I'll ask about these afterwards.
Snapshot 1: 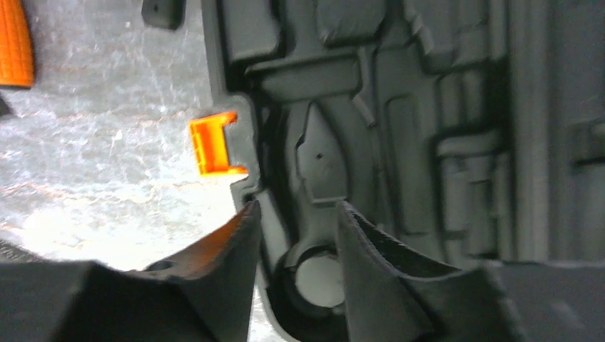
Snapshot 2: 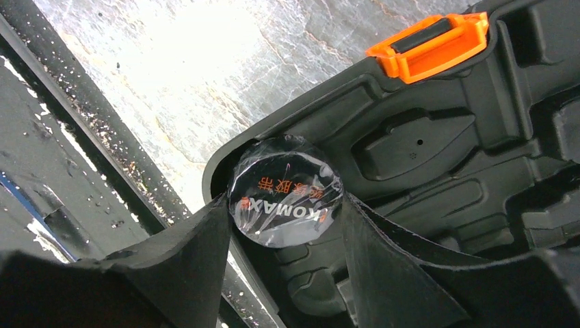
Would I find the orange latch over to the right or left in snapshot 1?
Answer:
Left.
